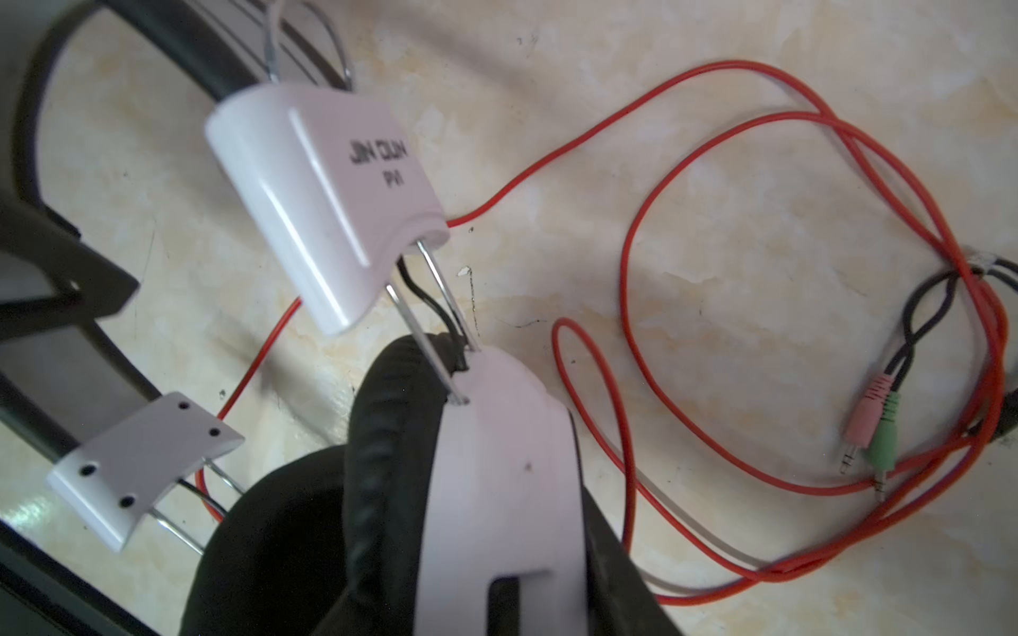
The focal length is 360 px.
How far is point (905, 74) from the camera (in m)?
0.182
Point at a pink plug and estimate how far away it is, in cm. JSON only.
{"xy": [867, 414], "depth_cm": 16.8}
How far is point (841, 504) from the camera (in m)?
0.173
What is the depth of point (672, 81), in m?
0.187
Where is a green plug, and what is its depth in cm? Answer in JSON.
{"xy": [882, 456], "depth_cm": 16.6}
